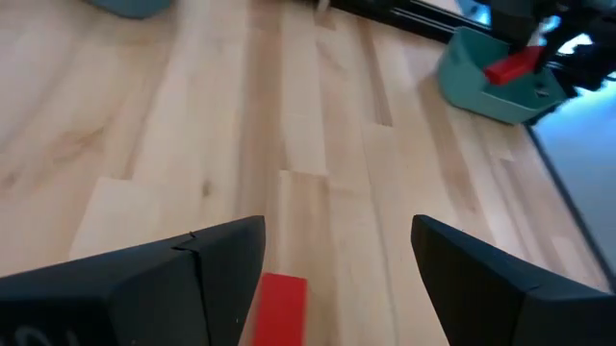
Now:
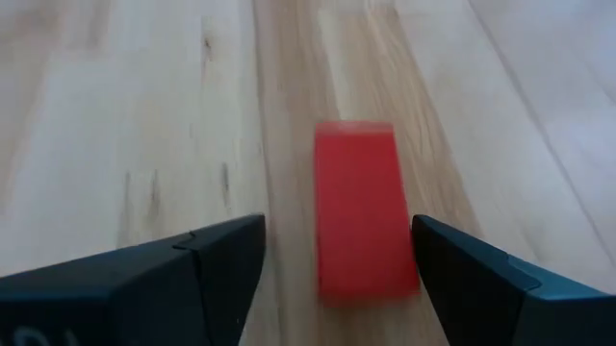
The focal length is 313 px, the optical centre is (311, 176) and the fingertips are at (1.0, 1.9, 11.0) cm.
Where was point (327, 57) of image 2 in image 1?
[278, 213]
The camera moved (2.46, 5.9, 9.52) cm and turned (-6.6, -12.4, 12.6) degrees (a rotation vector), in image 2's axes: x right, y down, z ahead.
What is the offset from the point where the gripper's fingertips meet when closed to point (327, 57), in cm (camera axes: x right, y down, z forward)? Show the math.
Match in image 1: (278, 213)
Lens distortion: small
With the camera's turn undone = (278, 213) rotated by (6.6, 12.4, -12.6) degrees = (350, 176)
Disparity in y = 176 - 57 = 119 px
Pixels from centre = 176 - 176 = 0 px
Depth = (focal length · move down - pixels from centre · move ahead) / disparity = (313 · 5.9 - 0 · 9.52) / 119 = (1846.7 - 0) / 119 = 1846.7 / 119 = 15.5 cm
Right of the camera = (x - centre x) · depth / focal length = (327 - 311) · 15.5 / 313 = 0.8 cm
Down from the camera = (y - centre y) · depth / focal length = (57 - 176) · 15.5 / 313 = -5.9 cm
Offset = (right, down, depth) - fingertips = (0.8, -5.9, 15.5) - (1.0, 1.9, 11.0) = (-0.2, -7.8, 4.5) cm
Between the fingers? no
